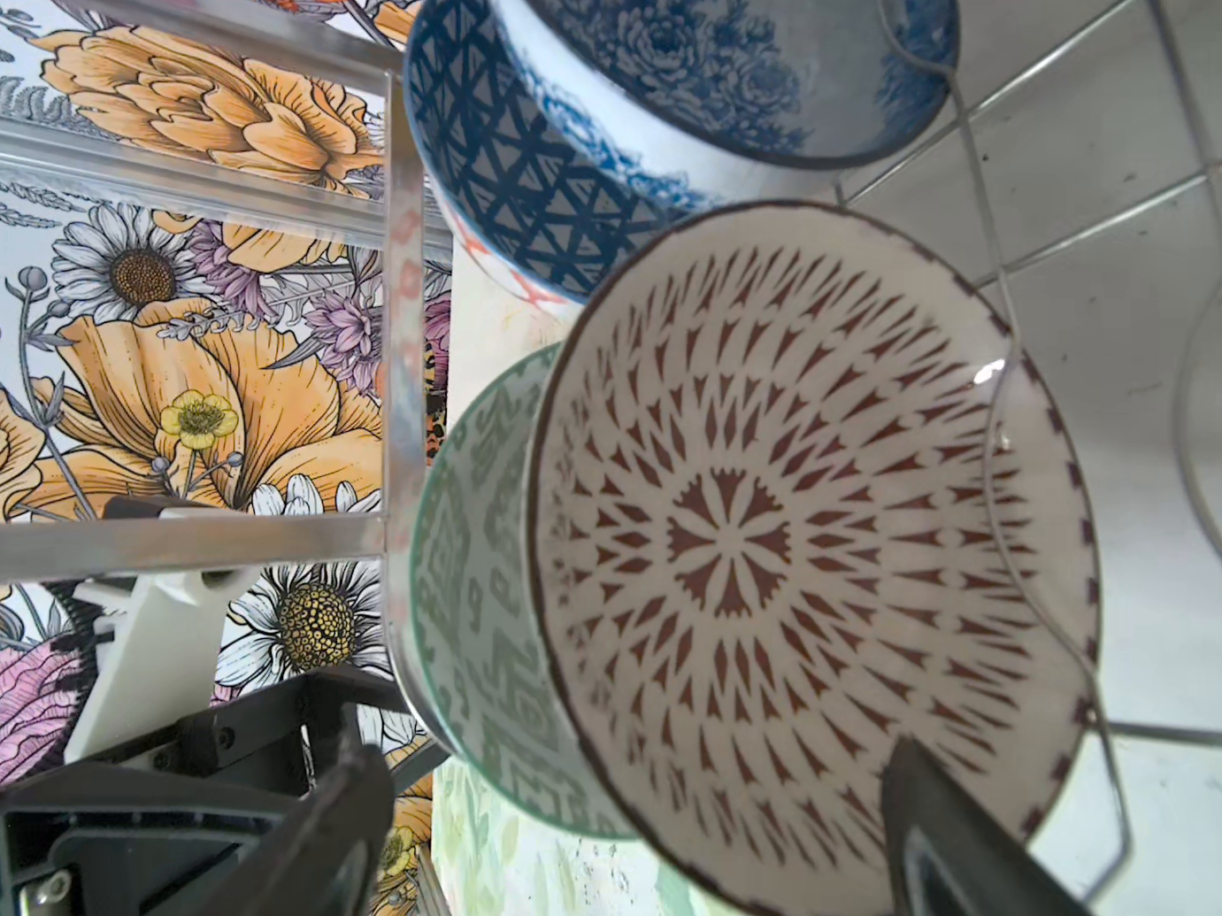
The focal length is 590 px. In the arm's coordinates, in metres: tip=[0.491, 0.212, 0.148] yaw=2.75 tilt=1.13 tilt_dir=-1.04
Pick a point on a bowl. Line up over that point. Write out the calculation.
Bowl: at (717, 71)
Spot straight below the gripper: (803, 728)
Offset right in the picture ≈ -0.042 m
Offset up in the picture ≈ 0.160 m
Picture right, in the arm's axes = (cos(yaw), sin(yaw)) = (cos(2.75), sin(2.75)) = (-0.924, 0.382)
Picture up, in the arm's axes = (-sin(yaw), cos(yaw)) = (-0.382, -0.924)
Move = offset right × picture right + offset up × picture up = -0.042 × (-0.924, 0.382) + 0.160 × (-0.382, -0.924) = (-0.022, -0.164) m
Target = tip + move = (0.491, 0.212) + (-0.022, -0.164) = (0.469, 0.048) m
Length of the move = √((-0.022)² + (-0.164)²) = 0.165 m
Lined up before moving (within 0.02 m)? 0.165 ≥ 0.02, so no
